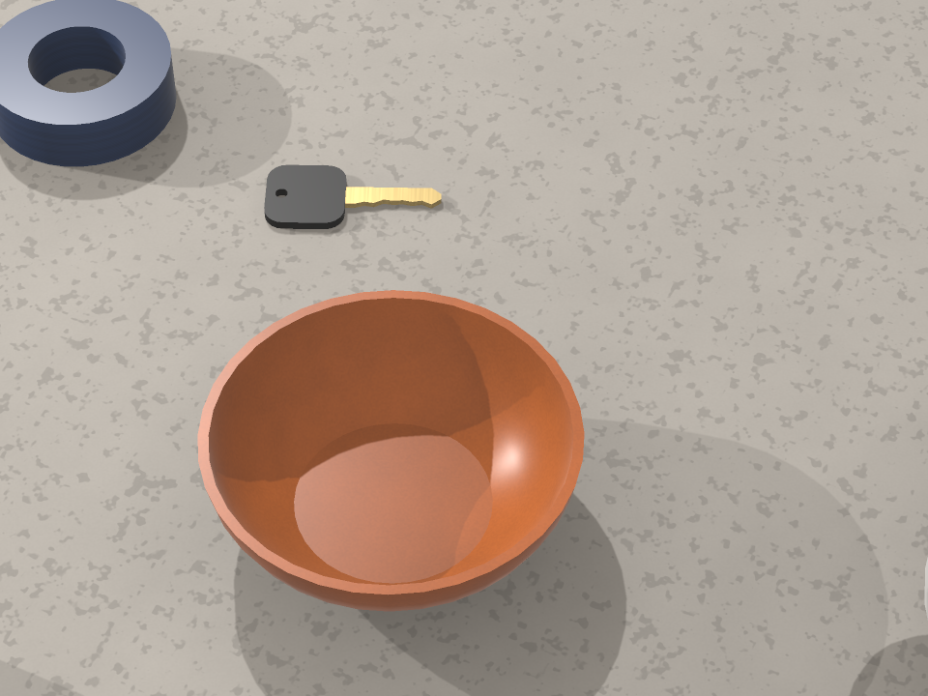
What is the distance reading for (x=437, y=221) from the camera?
74.9 cm

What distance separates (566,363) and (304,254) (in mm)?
93

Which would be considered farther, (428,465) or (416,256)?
(416,256)

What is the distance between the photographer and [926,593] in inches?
25.50

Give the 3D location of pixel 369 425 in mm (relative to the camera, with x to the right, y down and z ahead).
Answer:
(-28, 23, 690)

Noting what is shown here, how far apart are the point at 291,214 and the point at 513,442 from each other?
121 millimetres

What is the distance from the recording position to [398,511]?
67.0 centimetres

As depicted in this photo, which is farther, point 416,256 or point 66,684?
point 416,256

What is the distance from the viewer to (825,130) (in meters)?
0.776

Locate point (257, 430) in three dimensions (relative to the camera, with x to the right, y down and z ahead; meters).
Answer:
(-0.059, 0.024, 0.674)

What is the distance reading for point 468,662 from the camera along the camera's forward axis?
2.105 feet

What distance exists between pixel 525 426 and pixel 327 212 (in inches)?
4.54

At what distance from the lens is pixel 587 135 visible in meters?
0.774

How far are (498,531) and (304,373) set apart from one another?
0.245 ft

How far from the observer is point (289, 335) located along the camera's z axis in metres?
0.677

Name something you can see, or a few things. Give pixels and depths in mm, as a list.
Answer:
- bowl (391, 449): 684 mm

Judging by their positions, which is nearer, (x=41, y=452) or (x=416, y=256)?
(x=41, y=452)

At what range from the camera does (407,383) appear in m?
0.691
